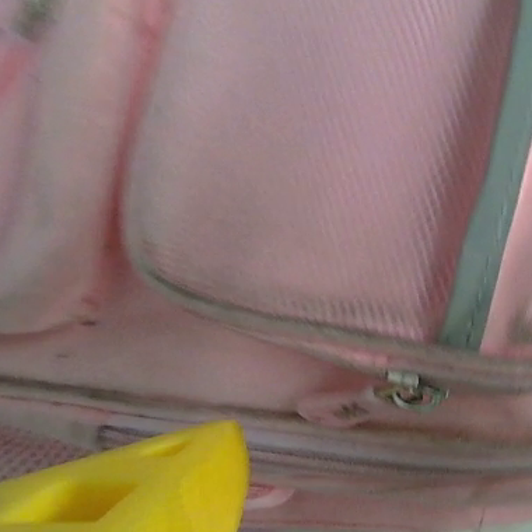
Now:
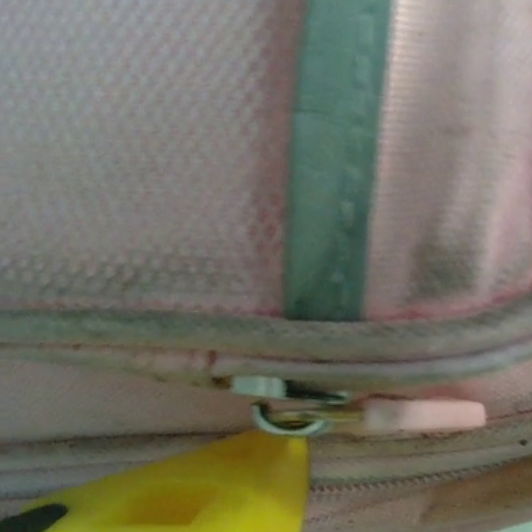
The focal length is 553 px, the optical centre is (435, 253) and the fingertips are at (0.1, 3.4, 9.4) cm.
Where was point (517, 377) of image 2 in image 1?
out of view
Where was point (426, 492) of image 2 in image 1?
[474, 483]
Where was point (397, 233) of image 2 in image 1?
[503, 308]
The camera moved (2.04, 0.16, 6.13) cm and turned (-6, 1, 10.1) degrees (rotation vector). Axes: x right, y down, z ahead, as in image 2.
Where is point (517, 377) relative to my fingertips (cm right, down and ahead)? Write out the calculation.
In image 1: out of view, so can't triangulate
Depth ≈ 7.5 cm
Right of the camera = (x − centre x) × depth ÷ focal length = (517 − 435) × 7.5 ÷ 553 = 1.1 cm
Down from the camera = (y − centre y) × depth ÷ focal length = (377 − 253) × 7.5 ÷ 553 = 1.7 cm
From the fingertips = (right, down, depth) − fingertips = (1.1, 1.7, 7.5) − (0.1, 3.4, 9.4) = (1.0, -1.7, -1.9) cm
Between the fingers? no
